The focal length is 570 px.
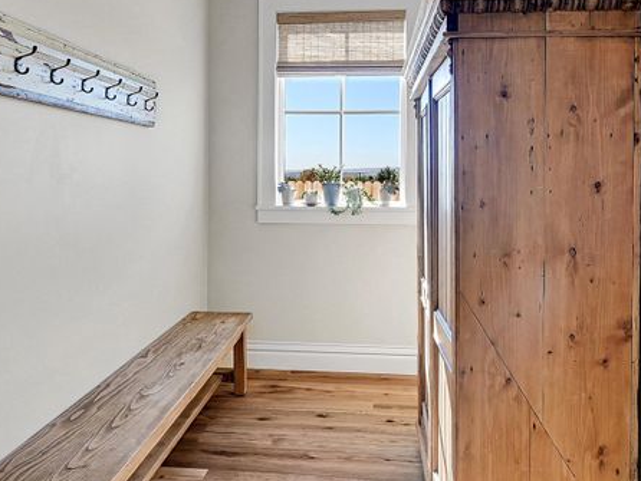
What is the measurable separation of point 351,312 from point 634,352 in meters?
2.32

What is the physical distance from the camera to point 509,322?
1395 millimetres

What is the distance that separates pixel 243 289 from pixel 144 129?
137 cm

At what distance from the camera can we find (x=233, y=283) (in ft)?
12.1

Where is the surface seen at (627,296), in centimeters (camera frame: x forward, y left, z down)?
(137, -73, 13)

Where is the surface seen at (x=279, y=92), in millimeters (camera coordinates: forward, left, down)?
(3567, 260, -948)

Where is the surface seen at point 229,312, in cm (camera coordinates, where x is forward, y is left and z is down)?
(355, 55, 43)

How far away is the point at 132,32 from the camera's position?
246 cm

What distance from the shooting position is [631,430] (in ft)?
4.60

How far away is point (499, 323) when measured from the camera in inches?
55.1

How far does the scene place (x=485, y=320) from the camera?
4.59 feet

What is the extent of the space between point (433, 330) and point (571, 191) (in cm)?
77

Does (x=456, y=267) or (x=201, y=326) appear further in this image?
(x=201, y=326)

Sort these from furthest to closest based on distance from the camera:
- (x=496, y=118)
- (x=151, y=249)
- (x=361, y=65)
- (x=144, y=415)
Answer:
(x=361, y=65) → (x=151, y=249) → (x=144, y=415) → (x=496, y=118)

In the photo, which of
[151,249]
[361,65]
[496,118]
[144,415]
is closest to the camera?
[496,118]

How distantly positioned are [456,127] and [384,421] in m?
2.00

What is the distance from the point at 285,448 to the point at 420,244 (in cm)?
112

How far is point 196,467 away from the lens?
98.6 inches

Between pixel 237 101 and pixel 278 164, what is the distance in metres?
0.47

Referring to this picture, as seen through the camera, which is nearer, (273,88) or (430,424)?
(430,424)

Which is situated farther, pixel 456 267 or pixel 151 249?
pixel 151 249

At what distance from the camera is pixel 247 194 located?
3608 mm

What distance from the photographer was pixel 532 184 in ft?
4.43
